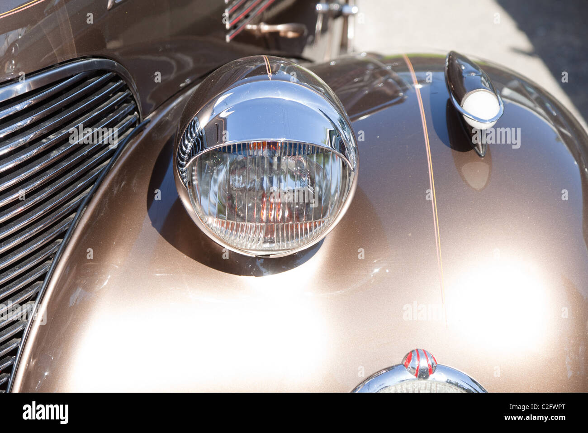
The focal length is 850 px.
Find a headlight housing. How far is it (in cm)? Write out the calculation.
Location: (266, 156)
Endpoints: (253, 58), (278, 256)
Span in the image = sqrt((278 - 253)^2 + (256 - 58)^2) = 200 px
Physical span: about 25.8 cm
Depth = focal length * physical span / span in the image = 850 * 25.8 / 200 = 109.7 cm
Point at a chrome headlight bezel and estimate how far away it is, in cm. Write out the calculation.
Location: (263, 119)
Endpoints: (178, 132), (347, 119)
Span in the image = sqrt((347 - 178)^2 + (132 - 119)^2) = 169 px
Physical span: about 22.1 cm
Depth = focal length * physical span / span in the image = 850 * 22.1 / 169 = 111.2 cm
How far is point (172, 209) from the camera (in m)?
1.23
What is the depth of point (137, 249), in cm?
119.6
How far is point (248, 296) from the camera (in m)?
1.16
